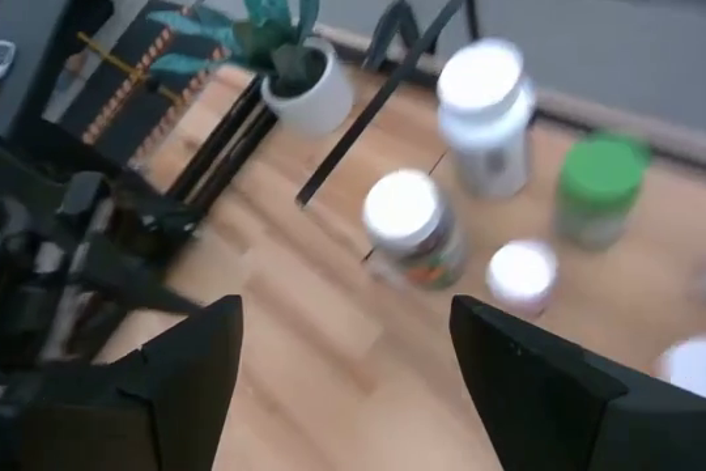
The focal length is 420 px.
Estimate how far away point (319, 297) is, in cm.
47.5
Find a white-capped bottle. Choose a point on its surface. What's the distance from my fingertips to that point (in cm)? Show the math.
Where the fingertips would meet: pixel (354, 310), depth: about 10.9 cm
White-capped bottle: pixel (485, 87), depth: about 27.9 cm
Ahead = object depth - fingertip depth = 27.9 - 10.9 = 17.0 cm
Right of the fingertips: about 10.4 cm
Down from the fingertips: about -11.9 cm
Distance = sqrt(ahead^2 + right^2 + down^2) = sqrt(17.0^2 + 10.4^2 + (-11.9)^2) = 23.2 cm
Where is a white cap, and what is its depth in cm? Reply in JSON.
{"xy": [522, 262], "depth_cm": 27.7}
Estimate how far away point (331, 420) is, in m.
0.42
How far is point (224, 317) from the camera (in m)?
0.09
